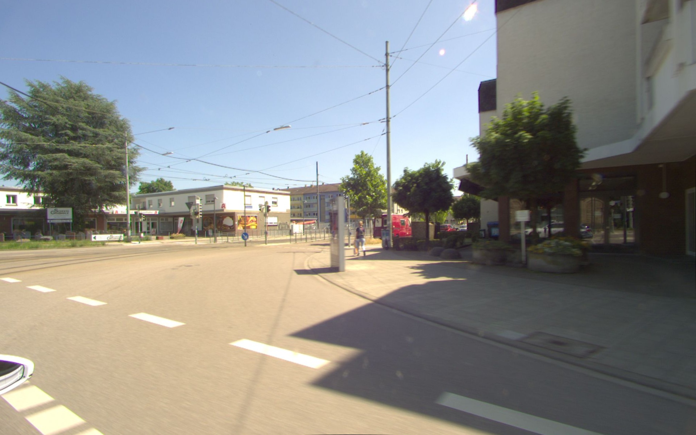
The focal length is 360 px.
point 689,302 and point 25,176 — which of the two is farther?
point 25,176

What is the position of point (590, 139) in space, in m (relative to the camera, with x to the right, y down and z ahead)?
(9.32, -3.15, 13.70)

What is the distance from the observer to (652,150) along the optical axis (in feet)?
34.0

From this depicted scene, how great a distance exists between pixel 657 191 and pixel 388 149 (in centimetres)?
1283

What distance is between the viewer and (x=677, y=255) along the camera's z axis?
1238 cm

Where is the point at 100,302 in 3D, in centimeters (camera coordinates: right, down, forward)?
(-519, 157, 744)

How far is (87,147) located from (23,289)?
4020cm

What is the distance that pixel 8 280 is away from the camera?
1057 cm

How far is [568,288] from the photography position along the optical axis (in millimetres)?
7512

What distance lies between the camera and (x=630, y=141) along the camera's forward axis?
1069cm

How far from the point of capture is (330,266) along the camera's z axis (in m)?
13.1

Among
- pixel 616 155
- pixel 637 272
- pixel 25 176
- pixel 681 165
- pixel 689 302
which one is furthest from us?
pixel 25 176

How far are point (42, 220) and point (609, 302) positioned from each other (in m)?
58.3

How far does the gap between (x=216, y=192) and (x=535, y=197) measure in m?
47.2

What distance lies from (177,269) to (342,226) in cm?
662

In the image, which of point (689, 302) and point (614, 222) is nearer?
point (689, 302)

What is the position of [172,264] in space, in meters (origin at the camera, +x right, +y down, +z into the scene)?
(-7.52, 1.63, 15.19)

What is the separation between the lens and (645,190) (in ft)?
42.1

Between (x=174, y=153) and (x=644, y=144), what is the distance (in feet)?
117

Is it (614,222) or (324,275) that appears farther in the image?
(614,222)

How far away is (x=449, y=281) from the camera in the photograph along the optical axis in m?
8.84

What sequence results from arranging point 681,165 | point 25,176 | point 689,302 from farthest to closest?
point 25,176 > point 681,165 > point 689,302

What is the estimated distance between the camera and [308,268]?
1303cm
